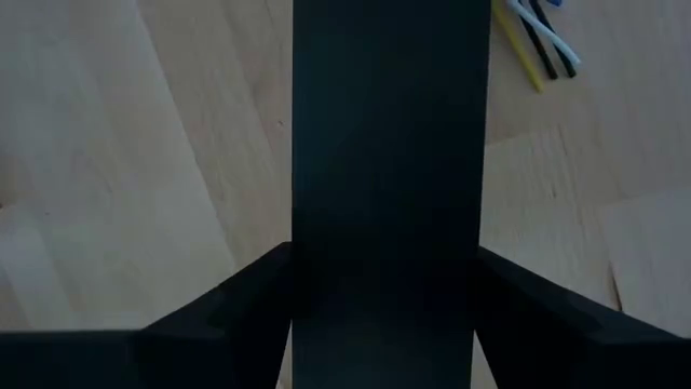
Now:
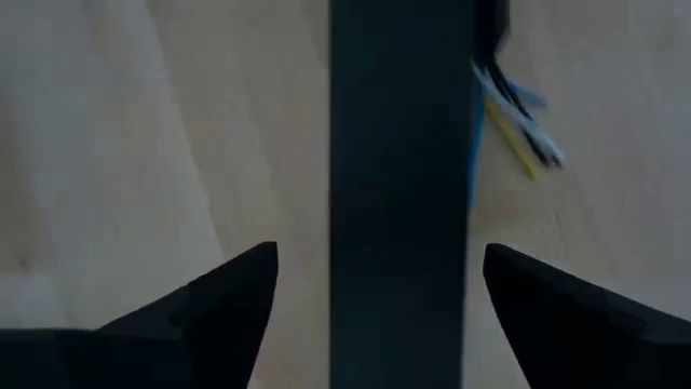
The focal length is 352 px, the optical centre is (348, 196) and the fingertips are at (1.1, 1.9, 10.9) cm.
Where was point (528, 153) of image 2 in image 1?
[533, 59]
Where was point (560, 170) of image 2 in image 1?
[571, 78]
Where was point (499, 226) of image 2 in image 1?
[498, 137]
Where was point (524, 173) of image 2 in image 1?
[527, 82]
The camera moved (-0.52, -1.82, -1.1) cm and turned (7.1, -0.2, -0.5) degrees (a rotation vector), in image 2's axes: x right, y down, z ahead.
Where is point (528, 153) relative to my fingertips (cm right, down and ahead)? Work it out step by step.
Same point in image 1: (533, 59)
Lens distortion: small
Corrected for the turn = (533, 59) rotated by (-7.1, 0.2, 0.5) degrees = (528, 108)
Parallax in y = 108 - 153 = -45 px
Pixels from centre = 108 - 196 = -88 px
Depth = (focal length × move down - pixels from centre × move ahead) / parallax = (352 × (-1.82) - (-88) × (-1.1)) / (-45) = (-640.64 - 96.8) / (-45) = -737.44 / (-45) = 16.4 cm
Right of the camera = (x - centre x) × depth / focal length = (528 - 348) × 16.4 / 352 = 8.4 cm
Down from the camera = (y - centre y) × depth / focal length = (153 - 196) × 16.4 / 352 = -2.0 cm
From the fingertips = (right, down, depth) - fingertips = (8.4, -2.0, 16.4) - (1.1, 1.9, 10.9) = (7.3, -3.9, 5.5) cm
Between the fingers? no
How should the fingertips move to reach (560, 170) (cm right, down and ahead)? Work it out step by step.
Same point in image 1: (571, 78)
Lens distortion: small
Corrected for the turn = (571, 78) rotated by (-7.1, 0.2, 0.5) degrees = (566, 126)
Parallax in y = 126 - 170 = -44 px
Pixels from centre = 126 - 196 = -70 px
Depth = (focal length × move down - pixels from centre × move ahead) / parallax = (352 × (-1.82) - (-70) × (-1.1)) / (-44) = (-640.64 - 77) / (-44) = -717.64 / (-44) = 16.3 cm
Right of the camera = (x - centre x) × depth / focal length = (560 - 348) × 16.3 / 352 = 9.8 cm
Down from the camera = (y - centre y) × depth / focal length = (170 - 196) × 16.3 / 352 = -1.2 cm
From the fingertips = (right, down, depth) - fingertips = (9.8, -1.2, 16.3) - (1.1, 1.9, 10.9) = (8.7, -3.1, 5.4) cm
Between the fingers? no
